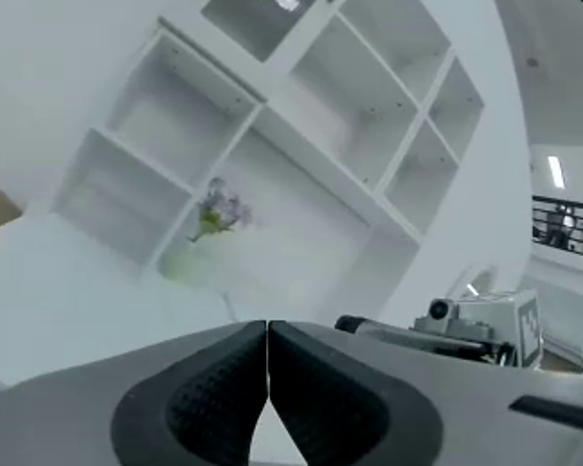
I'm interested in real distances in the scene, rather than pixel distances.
The vector from the point at x=254, y=53 to the point at x=292, y=139 has a length of two hundred fifty-one millimetres.
Depth-wise, of the point at x=312, y=105 and the point at x=508, y=312, the nearer is the point at x=508, y=312.
When the point at x=292, y=139 and the point at x=71, y=312 are compared by distance to the camera, the closer is the point at x=71, y=312.
The nearer to the camera, of the point at x=254, y=53 and the point at x=319, y=331, is the point at x=319, y=331.
